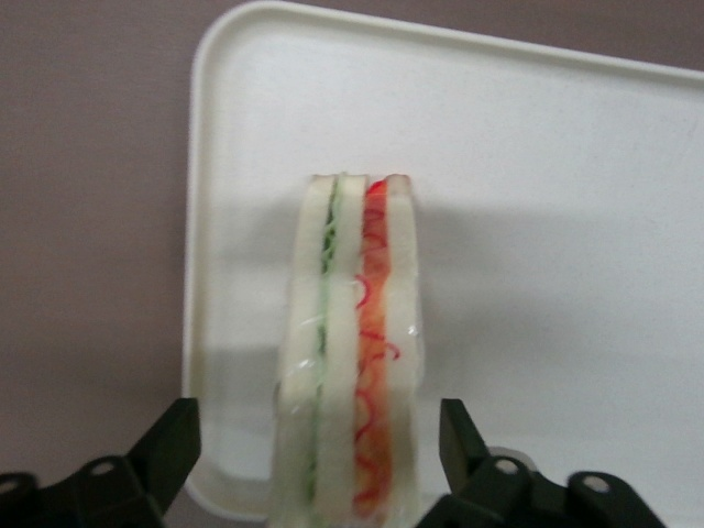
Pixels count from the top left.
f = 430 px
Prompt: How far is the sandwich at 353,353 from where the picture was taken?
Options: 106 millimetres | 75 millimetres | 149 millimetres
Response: 149 millimetres

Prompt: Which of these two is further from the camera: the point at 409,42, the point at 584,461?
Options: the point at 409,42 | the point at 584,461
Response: the point at 584,461

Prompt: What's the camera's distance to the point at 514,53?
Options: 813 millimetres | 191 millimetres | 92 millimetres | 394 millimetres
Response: 191 millimetres

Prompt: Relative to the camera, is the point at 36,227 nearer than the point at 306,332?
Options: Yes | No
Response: No

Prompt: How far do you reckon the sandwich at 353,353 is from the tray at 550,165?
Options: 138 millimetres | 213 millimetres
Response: 138 millimetres

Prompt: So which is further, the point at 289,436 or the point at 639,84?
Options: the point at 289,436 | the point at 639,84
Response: the point at 639,84

